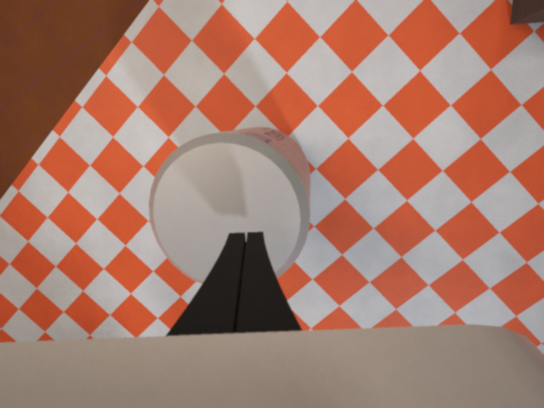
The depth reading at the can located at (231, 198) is 14.6 centimetres.
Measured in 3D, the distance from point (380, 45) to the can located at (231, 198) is 15.7 centimetres.
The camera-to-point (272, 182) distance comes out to 14.2 centimetres.
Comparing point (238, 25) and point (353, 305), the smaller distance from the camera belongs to point (238, 25).
